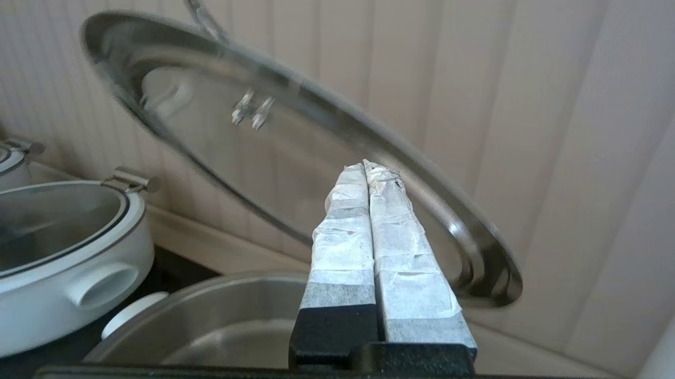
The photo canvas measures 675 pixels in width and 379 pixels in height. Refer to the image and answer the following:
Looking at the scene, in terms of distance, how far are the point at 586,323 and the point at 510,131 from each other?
252 mm

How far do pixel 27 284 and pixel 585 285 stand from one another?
66.2 centimetres

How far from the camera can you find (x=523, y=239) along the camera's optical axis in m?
0.399

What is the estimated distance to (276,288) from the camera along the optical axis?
426mm

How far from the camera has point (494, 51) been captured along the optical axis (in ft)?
1.138

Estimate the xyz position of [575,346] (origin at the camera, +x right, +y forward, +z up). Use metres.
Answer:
(0.298, 0.419, -0.194)

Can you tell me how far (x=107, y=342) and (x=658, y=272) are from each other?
569 millimetres

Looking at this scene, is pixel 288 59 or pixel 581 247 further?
pixel 288 59

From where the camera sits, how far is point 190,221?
2.328 ft

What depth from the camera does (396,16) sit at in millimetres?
380

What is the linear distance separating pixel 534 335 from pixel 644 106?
11.73 inches

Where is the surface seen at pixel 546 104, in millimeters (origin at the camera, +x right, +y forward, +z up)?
(213, 342, 90)

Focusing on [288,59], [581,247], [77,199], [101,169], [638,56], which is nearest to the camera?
[638,56]

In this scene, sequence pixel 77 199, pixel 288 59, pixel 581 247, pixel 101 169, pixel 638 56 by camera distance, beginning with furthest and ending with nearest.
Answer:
1. pixel 101 169
2. pixel 77 199
3. pixel 288 59
4. pixel 581 247
5. pixel 638 56

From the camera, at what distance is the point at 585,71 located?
318 mm

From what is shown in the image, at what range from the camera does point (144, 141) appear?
690mm

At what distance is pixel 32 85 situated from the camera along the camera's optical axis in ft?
2.615

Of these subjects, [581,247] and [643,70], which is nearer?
[643,70]

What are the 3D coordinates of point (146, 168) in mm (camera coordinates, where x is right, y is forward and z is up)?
(-411, 722, 51)

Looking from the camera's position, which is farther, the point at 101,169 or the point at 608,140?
the point at 101,169

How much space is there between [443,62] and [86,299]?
542 millimetres

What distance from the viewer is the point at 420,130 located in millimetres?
413

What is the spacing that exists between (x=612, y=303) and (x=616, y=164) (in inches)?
6.51
